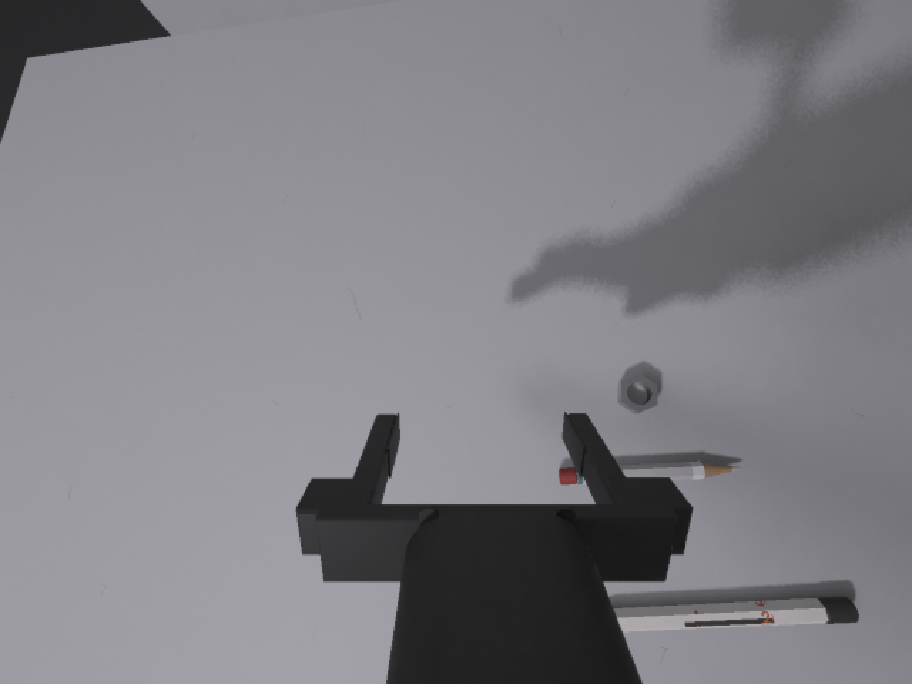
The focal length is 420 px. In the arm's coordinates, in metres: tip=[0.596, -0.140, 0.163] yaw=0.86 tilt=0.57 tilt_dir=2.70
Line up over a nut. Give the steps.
Nut: pixel (650, 394)
Where the gripper would land: (498, 430)
Error right in the picture ≈ 0.087 m
Error up in the picture ≈ 0.019 m
Picture right, in the arm's axes = (cos(yaw), sin(yaw)) = (cos(0.86), sin(0.86)) = (0.652, 0.758)
Picture up, in the arm's axes = (-sin(yaw), cos(yaw)) = (-0.758, 0.652)
Move = error right × picture right + error up × picture up = 0.087 × (0.652, 0.758) + 0.019 × (-0.758, 0.652) = (0.042, 0.078) m
New position = tip + move = (0.596, -0.140) + (0.042, 0.078) = (0.638, -0.062) m
Length of the move = √(0.042² + 0.078²) = 0.089 m
Already lined up (within 0.02 m)? 0.089 ≥ 0.02, so no
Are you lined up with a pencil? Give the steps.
Pencil: pixel (656, 469)
Where the gripper would land: (498, 430)
Error right in the picture ≈ 0.085 m
Error up in the picture ≈ -0.022 m
Picture right, in the arm's axes = (cos(yaw), sin(yaw)) = (cos(0.86), sin(0.86)) = (0.652, 0.758)
Picture up, in the arm's axes = (-sin(yaw), cos(yaw)) = (-0.758, 0.652)
Move = error right × picture right + error up × picture up = 0.085 × (0.652, 0.758) + (-0.022) × (-0.758, 0.652) = (0.072, 0.050) m
New position = tip + move = (0.596, -0.140) + (0.072, 0.050) = (0.668, -0.090) m
Length of the move = √(0.072² + 0.050²) = 0.088 m
Lined up (within 0.02 m)? 0.088 ≥ 0.02, so no
